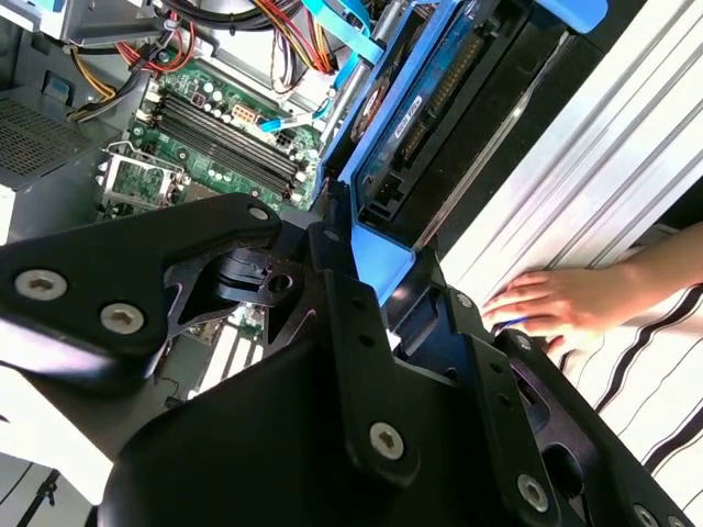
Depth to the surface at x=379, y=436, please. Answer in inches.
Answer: 2.5 in, roughly.
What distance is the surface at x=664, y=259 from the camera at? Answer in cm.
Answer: 48.0 cm, roughly.
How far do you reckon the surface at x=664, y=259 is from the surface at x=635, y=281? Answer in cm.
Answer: About 4.6 cm, straight-line.
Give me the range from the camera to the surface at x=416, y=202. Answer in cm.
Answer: 14.3 cm from the camera.
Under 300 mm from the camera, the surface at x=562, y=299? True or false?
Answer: false
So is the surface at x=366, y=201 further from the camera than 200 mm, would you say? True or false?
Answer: false
